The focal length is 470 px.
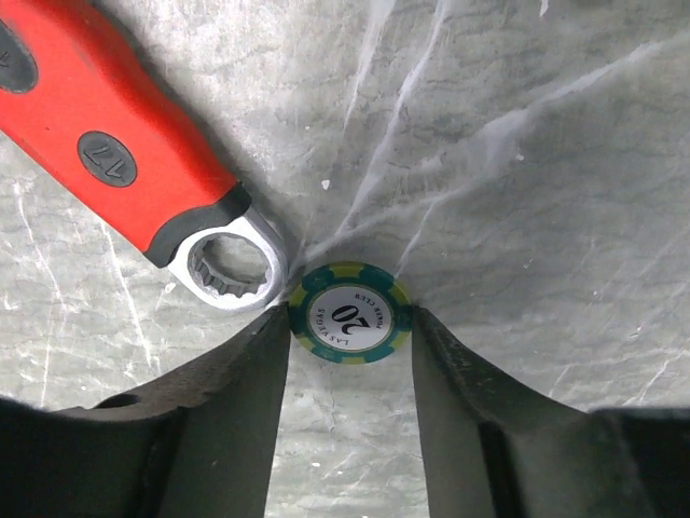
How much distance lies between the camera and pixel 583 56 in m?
0.106

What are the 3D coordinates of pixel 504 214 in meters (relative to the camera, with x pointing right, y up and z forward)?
(0.045, 0.013, 0.129)

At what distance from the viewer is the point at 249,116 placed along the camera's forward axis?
4.72 inches

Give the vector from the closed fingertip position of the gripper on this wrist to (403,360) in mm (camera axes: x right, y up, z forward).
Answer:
(19, -17, 12)

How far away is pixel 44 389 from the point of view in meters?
0.180

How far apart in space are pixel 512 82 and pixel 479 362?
67mm

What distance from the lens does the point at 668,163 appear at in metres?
0.118

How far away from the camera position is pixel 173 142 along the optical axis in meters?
0.111

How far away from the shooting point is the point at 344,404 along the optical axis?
6.86 inches

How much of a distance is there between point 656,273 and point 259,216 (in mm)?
119

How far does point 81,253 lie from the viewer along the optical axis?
14.6 centimetres

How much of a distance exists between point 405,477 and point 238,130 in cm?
15.6

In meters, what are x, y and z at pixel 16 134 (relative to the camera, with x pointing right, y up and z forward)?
(-0.076, 0.029, 0.111)

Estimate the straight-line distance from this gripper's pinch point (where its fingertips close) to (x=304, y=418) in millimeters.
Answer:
55

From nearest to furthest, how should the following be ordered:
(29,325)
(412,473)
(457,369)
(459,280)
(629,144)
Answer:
(457,369)
(629,144)
(459,280)
(29,325)
(412,473)

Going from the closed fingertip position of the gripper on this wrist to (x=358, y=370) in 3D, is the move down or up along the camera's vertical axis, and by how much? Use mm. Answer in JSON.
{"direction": "down", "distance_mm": 21}

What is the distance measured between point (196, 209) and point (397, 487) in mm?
150

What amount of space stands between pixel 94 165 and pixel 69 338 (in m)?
0.080

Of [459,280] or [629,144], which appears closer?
[629,144]

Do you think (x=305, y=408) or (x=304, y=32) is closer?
(x=304, y=32)

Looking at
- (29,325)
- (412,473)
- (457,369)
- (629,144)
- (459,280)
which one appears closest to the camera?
(457,369)

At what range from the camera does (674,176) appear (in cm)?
12.0

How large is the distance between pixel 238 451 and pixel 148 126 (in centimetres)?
7.4

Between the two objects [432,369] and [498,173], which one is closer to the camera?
[432,369]

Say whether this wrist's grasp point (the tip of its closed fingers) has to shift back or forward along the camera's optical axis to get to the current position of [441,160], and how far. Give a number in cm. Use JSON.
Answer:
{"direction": "back", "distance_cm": 2.7}

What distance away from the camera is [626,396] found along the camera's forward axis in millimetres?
163

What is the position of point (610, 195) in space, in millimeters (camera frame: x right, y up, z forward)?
(73, 17, 124)
